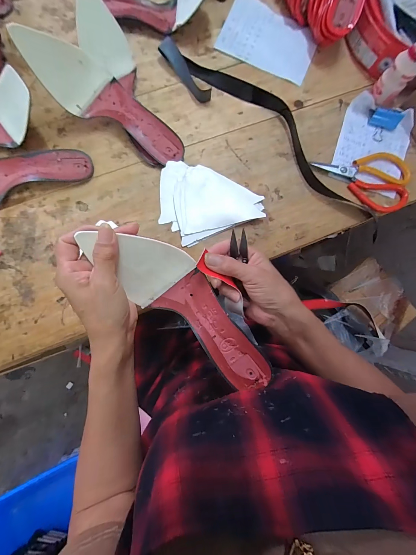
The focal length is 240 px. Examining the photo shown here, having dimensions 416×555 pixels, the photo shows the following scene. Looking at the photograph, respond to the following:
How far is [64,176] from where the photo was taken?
39.9cm

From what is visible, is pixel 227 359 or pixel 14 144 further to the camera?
pixel 14 144

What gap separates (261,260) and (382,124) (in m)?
0.417

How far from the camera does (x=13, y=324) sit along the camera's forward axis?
37.3 centimetres

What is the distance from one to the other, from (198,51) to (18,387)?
1.265 metres

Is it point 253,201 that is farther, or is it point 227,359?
point 253,201

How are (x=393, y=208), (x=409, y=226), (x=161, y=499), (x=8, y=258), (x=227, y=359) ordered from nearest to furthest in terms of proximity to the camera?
(x=161, y=499) < (x=227, y=359) < (x=8, y=258) < (x=393, y=208) < (x=409, y=226)

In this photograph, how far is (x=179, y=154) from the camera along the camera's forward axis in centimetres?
41.0

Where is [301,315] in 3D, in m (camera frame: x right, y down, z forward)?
(0.108, 0.044, 0.274)

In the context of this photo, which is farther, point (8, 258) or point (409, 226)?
point (409, 226)

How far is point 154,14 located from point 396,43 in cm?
43.7

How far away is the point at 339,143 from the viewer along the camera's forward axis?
44.5 cm

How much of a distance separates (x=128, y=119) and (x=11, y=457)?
1309mm

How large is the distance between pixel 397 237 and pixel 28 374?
151.5 centimetres

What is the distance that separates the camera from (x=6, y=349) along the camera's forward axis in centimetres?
36.5

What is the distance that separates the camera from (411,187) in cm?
45.3

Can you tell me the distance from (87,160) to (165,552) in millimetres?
486

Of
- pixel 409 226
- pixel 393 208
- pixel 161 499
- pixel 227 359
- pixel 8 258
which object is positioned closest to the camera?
pixel 161 499

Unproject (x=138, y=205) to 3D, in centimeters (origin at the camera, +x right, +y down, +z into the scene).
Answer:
(-11.8, -12.3, 40.6)

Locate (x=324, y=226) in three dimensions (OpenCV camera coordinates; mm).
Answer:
(207, -90, 423)

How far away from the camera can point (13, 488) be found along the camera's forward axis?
92.6cm

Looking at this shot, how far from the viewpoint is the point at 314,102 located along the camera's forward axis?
0.458 meters

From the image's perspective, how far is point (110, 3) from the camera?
1.396ft
